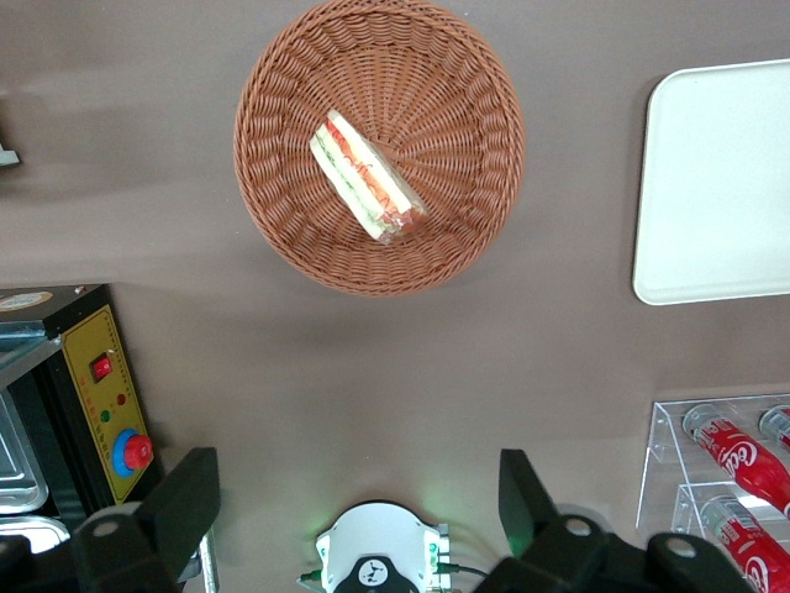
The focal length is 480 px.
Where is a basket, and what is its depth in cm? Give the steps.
Location: (285, 210)
Edge pixels: (233, 148), (523, 148)
Span in pixels = 523 - 233 = 290 px
True span ~ 29.0 cm
Distance = focal length * true span / span in pixels = 480 * 29.0 / 290 = 48.0 cm
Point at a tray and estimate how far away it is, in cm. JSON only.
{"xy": [728, 185], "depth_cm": 54.5}
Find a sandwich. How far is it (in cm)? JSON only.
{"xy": [367, 177], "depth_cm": 44.8}
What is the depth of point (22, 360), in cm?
44.2
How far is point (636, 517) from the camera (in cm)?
72.6
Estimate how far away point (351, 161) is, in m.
0.461
